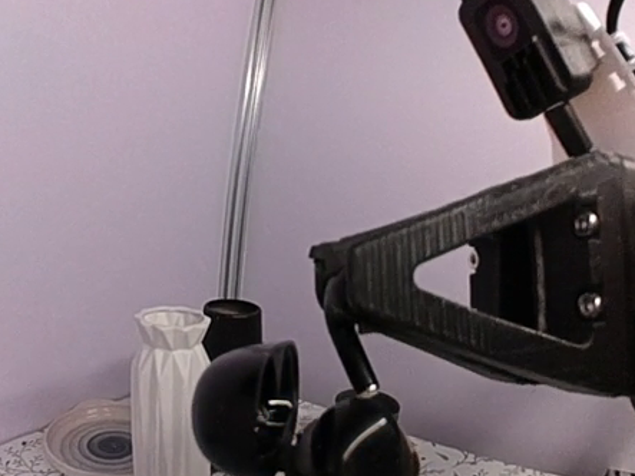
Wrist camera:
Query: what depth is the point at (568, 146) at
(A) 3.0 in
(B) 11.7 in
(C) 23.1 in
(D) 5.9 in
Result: D
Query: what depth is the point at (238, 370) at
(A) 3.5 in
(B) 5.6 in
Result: A
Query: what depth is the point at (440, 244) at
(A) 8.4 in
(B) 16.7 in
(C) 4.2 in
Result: C
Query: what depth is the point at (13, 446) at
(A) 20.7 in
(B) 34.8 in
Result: A
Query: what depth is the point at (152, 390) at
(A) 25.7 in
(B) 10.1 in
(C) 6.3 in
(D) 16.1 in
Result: D
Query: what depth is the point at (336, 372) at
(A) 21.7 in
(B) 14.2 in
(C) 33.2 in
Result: C
